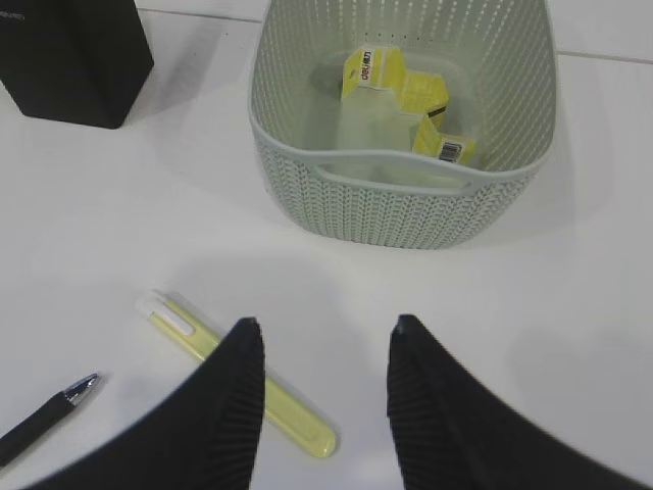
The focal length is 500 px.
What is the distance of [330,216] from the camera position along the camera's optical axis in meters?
0.279

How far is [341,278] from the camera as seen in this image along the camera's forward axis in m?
0.294

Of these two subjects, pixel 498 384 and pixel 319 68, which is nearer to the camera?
pixel 498 384

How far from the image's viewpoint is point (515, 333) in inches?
10.91

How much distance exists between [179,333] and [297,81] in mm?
190

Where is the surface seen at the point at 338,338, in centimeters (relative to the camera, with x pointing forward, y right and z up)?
(27.4, 0.5, -6.2)

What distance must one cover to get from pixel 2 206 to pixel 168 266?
119mm

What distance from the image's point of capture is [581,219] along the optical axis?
318 mm

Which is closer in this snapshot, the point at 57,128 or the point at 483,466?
the point at 483,466

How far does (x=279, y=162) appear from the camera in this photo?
0.247 metres

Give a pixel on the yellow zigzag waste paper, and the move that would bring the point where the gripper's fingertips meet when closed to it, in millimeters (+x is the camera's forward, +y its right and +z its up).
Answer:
(403, 97), offset (237, 55, 117)

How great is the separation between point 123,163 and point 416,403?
30.1cm

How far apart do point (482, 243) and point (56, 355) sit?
0.815ft

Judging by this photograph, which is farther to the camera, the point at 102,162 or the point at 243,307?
the point at 102,162

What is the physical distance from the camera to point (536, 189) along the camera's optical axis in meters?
0.331

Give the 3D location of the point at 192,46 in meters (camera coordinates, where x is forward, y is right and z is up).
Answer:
(0.404, -0.109, 0.143)

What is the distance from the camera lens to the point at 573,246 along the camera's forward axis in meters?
0.308

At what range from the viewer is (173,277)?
29.3 cm
